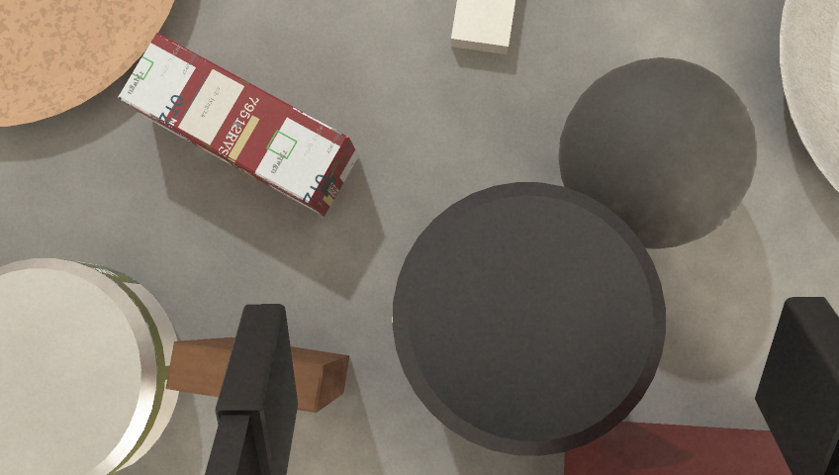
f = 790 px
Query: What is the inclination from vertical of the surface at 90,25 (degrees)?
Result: 90
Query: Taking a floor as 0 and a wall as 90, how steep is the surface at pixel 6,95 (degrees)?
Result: 21
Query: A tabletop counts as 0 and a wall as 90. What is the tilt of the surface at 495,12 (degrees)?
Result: 0
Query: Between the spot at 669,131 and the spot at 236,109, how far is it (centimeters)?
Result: 14.9
